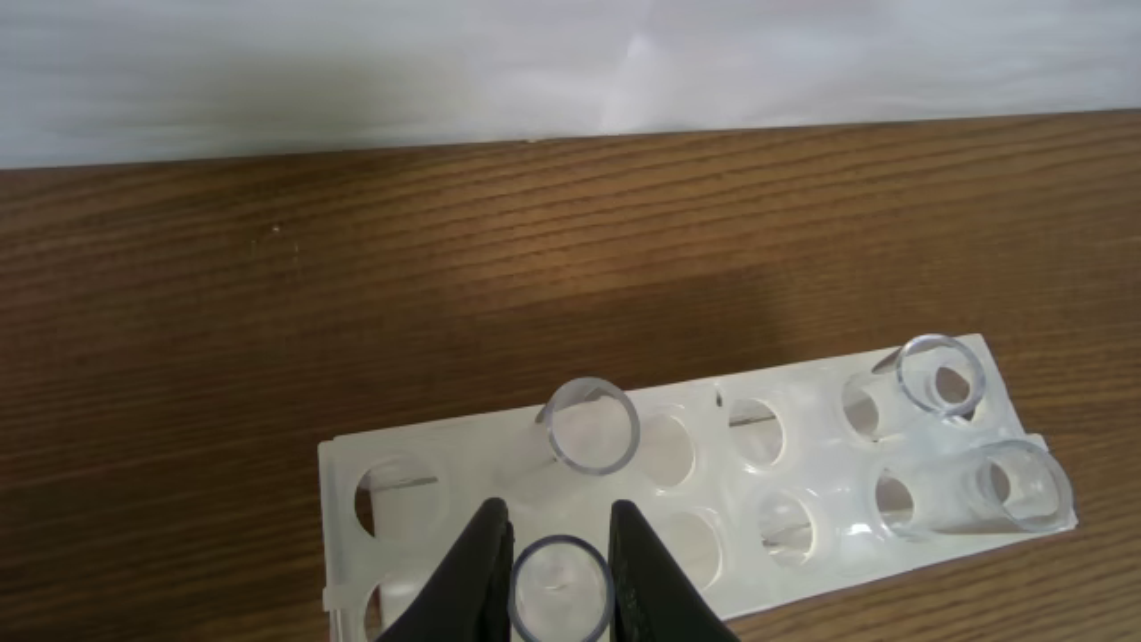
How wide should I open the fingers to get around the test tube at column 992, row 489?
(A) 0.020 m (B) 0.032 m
A
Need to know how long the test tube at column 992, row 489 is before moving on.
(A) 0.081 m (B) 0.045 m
B
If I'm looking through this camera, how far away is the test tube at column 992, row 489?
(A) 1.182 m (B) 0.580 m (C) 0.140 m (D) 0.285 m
C
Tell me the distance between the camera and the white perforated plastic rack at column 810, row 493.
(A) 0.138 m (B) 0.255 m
A
